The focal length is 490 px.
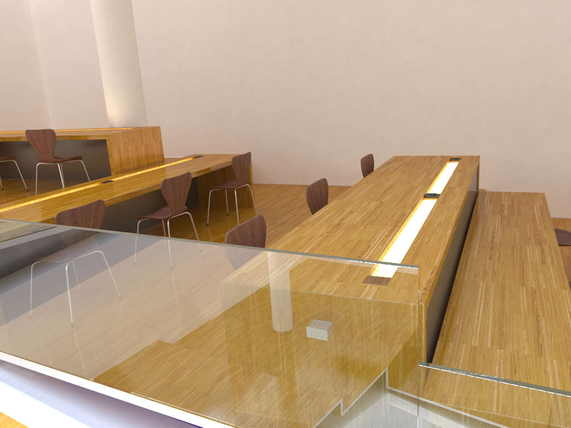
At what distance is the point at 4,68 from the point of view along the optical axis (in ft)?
24.7

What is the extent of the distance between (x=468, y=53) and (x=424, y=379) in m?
4.86

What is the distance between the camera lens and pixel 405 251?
215cm

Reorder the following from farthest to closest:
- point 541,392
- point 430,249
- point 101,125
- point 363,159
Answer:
point 101,125 > point 363,159 > point 430,249 > point 541,392

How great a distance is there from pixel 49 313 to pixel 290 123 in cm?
465

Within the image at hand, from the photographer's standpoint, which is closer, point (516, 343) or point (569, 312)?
point (516, 343)

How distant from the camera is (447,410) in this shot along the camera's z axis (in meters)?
1.52

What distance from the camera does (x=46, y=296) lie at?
7.81 ft

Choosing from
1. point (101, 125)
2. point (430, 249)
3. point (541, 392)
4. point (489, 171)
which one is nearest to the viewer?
point (541, 392)

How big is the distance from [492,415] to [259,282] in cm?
84

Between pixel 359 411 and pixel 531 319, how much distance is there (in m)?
0.92

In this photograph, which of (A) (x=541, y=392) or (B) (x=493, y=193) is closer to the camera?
(A) (x=541, y=392)

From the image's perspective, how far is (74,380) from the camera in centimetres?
244

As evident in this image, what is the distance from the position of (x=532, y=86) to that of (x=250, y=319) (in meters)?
4.82

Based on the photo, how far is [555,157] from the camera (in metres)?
5.41

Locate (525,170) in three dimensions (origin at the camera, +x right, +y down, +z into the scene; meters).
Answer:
(2.70, -0.49, 5.56)

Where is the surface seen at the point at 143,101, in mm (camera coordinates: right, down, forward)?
(-1624, -1281, 5637)

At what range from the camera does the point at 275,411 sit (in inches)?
73.2

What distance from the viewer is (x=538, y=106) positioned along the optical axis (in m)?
5.35

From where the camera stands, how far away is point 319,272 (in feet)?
5.30

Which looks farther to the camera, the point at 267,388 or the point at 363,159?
the point at 363,159

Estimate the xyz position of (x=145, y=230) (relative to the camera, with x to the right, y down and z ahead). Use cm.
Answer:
(-141, 16, 496)

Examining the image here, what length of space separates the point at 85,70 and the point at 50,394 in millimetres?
6316
